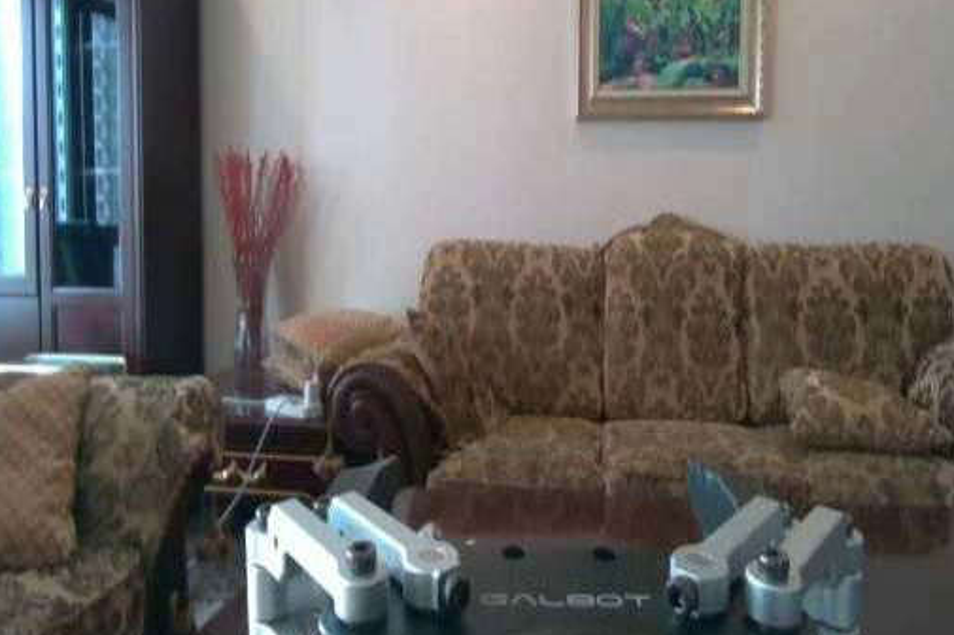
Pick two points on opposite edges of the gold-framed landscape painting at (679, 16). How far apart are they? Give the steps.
Real size ~ 79.3 cm
Edges: (580, 16), (764, 16)
Size in pixels = 764 - 580 = 184 px
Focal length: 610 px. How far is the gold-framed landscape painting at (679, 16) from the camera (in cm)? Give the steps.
Distance = focal length * real size / size in pixels = 610 * 79.3 / 184 = 262.9 cm
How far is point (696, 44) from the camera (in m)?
2.697
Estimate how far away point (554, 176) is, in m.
2.789
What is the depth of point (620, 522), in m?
1.286
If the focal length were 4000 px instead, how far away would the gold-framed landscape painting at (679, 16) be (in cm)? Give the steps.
Distance = focal length * real size / size in pixels = 4000 * 79.3 / 184 = 1723.9 cm
